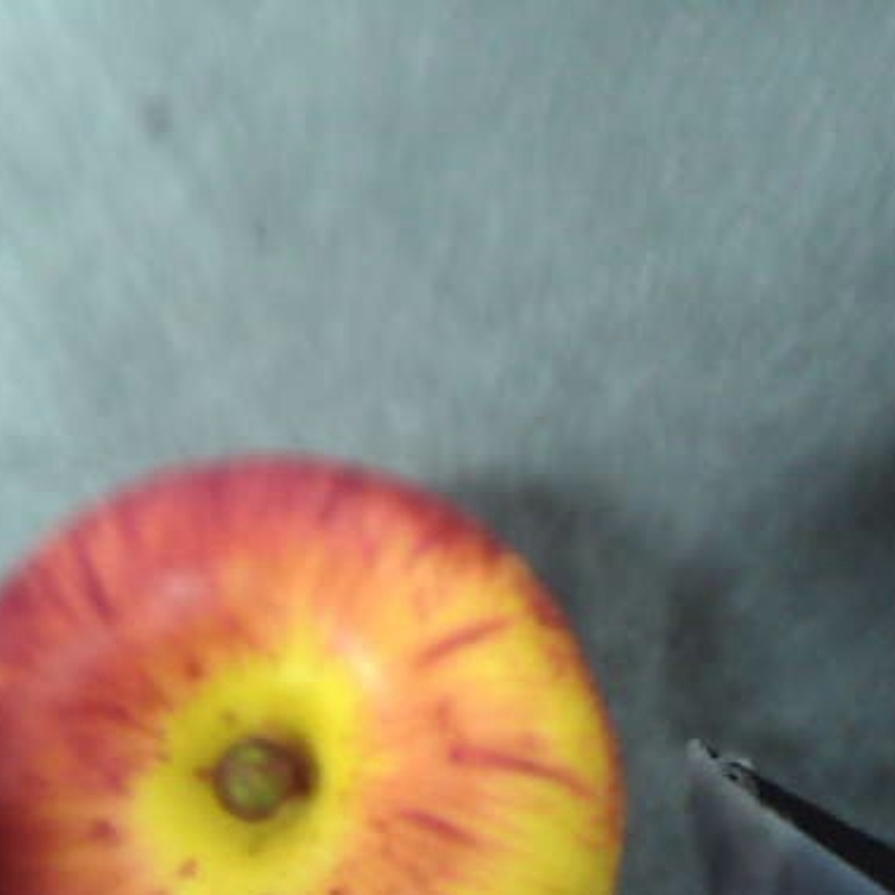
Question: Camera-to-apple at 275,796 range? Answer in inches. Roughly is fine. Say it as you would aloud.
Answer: Four inches.

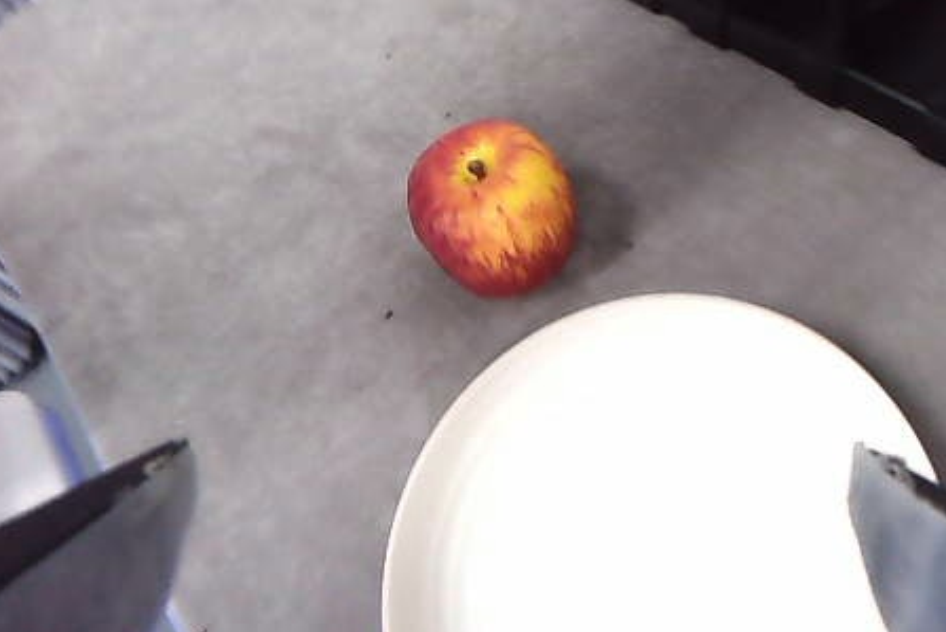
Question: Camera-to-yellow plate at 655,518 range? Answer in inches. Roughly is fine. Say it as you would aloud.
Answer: Fourteen inches.

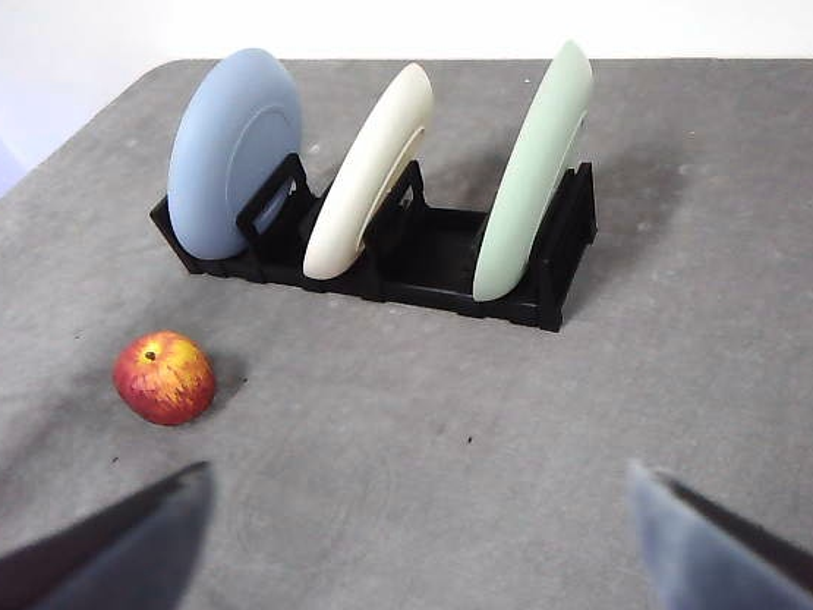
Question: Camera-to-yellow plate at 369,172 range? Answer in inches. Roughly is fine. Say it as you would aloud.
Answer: Nineteen inches.

